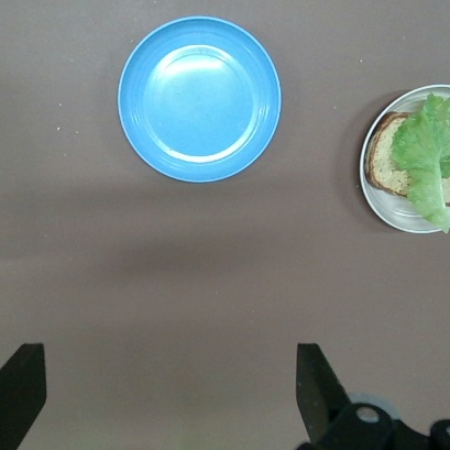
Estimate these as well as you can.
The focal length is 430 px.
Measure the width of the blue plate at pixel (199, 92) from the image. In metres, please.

Around 0.198 m, I'd say.

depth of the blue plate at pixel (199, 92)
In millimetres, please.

It's 534 mm away.

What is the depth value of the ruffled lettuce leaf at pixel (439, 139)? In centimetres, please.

Somewhere near 53.4 cm.

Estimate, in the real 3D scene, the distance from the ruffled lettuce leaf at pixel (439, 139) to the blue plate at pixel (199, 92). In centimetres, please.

Estimated: 30.8 cm.

